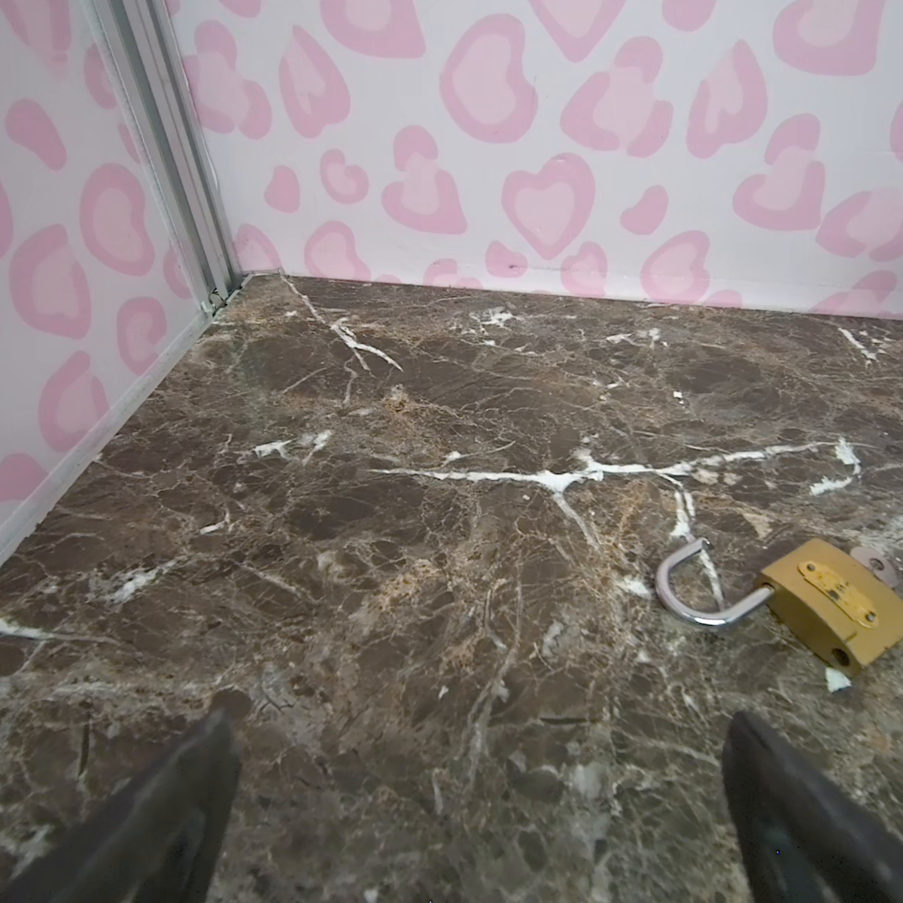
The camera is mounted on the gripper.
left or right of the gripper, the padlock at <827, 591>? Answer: Right
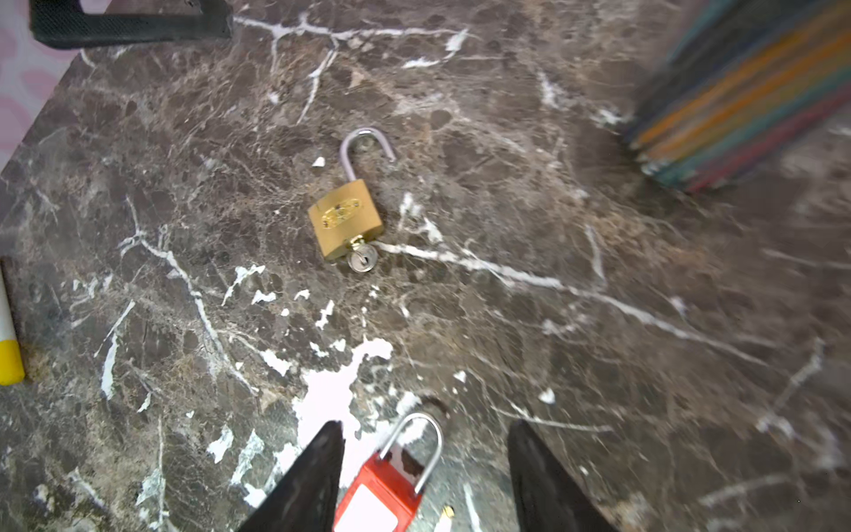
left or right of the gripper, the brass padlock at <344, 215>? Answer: Left
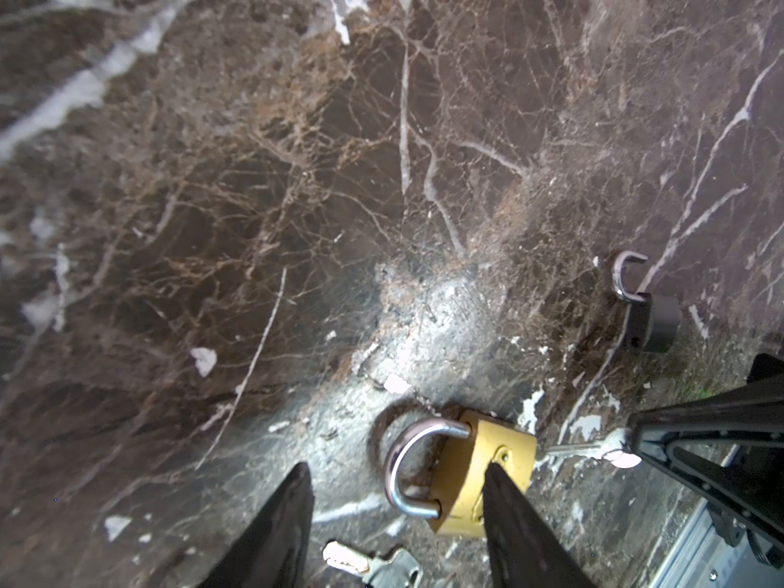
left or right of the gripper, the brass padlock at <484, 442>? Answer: Right
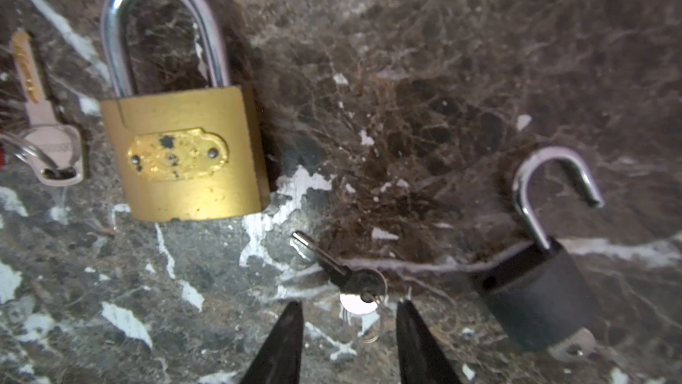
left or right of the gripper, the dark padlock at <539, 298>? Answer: Right
